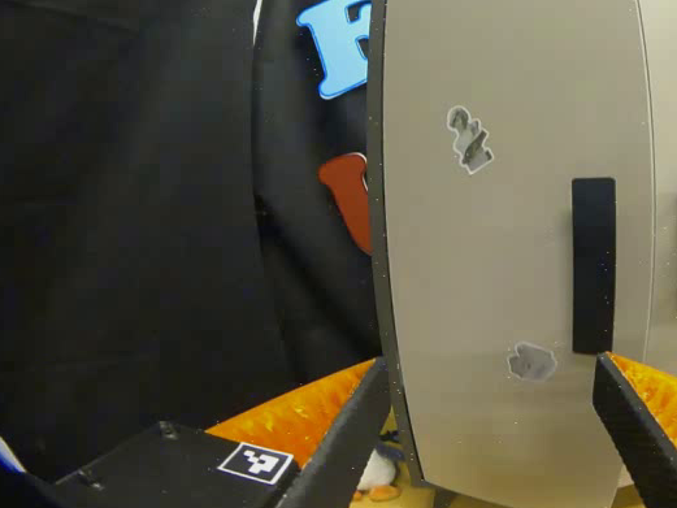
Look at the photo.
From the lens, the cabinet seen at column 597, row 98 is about 24.1 cm away.
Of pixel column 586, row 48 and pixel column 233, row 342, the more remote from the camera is pixel column 233, row 342.
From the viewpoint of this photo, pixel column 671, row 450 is 6.7 cm away.
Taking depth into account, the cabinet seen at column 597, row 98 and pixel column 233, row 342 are 97.7 cm apart.
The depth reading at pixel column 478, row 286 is 35.9 cm.
